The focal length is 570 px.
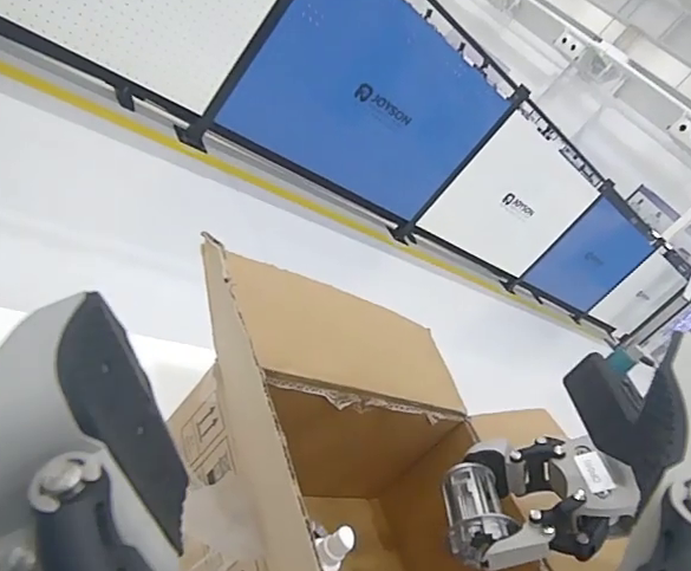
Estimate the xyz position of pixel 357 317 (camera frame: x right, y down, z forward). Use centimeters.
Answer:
(1.3, 3.2, 56.6)

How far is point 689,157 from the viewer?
6094 mm

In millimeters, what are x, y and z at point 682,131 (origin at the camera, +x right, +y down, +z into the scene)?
(3804, -1752, 6127)

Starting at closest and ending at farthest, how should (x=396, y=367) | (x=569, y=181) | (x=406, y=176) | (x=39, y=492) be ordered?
(x=39, y=492), (x=396, y=367), (x=406, y=176), (x=569, y=181)

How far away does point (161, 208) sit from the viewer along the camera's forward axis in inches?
82.26

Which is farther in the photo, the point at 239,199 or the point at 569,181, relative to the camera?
the point at 569,181

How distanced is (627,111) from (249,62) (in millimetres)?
5390

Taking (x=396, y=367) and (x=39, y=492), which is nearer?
(x=39, y=492)

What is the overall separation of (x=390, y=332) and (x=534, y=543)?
0.274 meters

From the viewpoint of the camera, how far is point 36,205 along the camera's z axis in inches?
66.10

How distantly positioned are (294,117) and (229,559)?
2.643 meters

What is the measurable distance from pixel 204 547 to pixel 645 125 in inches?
282.62

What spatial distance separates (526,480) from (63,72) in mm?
2456

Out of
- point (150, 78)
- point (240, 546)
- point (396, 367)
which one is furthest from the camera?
point (150, 78)

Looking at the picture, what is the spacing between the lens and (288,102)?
2.705 meters

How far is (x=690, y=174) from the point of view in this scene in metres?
6.075

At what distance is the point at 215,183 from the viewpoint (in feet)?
8.168

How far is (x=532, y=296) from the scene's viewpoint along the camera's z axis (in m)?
4.799

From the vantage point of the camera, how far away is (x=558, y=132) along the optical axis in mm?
3490

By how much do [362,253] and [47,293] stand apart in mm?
1808

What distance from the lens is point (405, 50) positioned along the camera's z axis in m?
2.744

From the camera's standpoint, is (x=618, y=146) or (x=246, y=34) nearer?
(x=246, y=34)

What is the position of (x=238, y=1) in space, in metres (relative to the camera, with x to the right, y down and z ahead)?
(-0.431, -1.141, 2.334)
